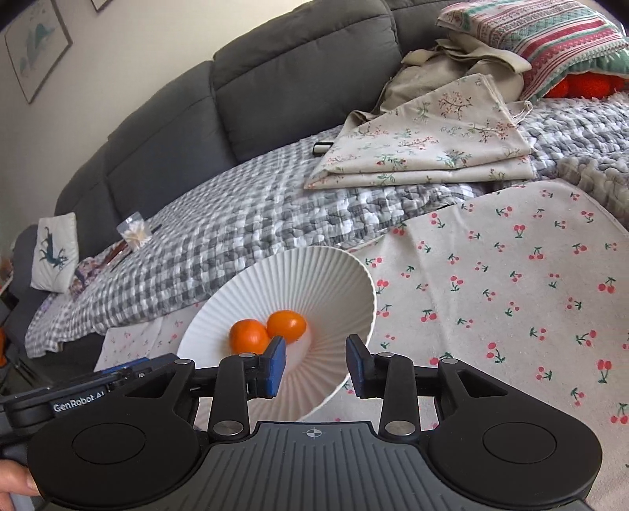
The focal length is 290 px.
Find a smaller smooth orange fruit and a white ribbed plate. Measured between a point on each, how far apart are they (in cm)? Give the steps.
Smaller smooth orange fruit: at (287, 323), depth ≈ 27.1 cm
White ribbed plate: at (324, 284), depth ≈ 28.9 cm
Gap in the image plane ≈ 5.0 cm
Depth gap = 28.9 - 27.1 = 1.8 cm
Distance = √(gap in the image plane² + depth gap²) = √(5.0² + 1.8²) = 5.3 cm
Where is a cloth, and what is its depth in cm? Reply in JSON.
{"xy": [457, 132], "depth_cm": 35.4}
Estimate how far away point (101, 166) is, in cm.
94.7
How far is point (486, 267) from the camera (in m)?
0.236
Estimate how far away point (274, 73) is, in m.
0.684
